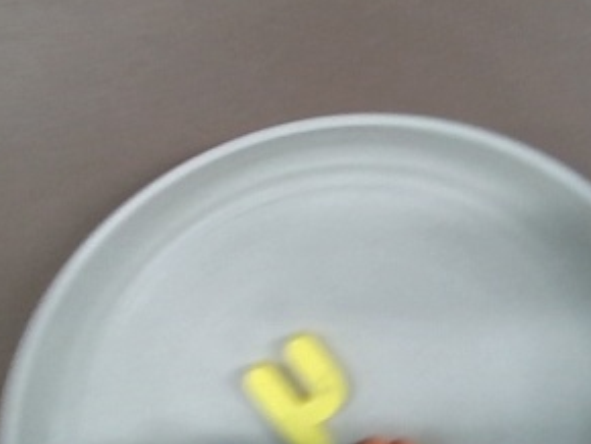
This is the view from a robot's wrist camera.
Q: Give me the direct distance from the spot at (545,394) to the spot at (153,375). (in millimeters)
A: 116 mm.
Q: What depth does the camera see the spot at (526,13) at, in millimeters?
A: 229 mm.
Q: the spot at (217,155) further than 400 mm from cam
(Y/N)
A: N.
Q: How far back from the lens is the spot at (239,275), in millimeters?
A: 227 mm.
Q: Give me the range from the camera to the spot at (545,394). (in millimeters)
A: 234 mm.
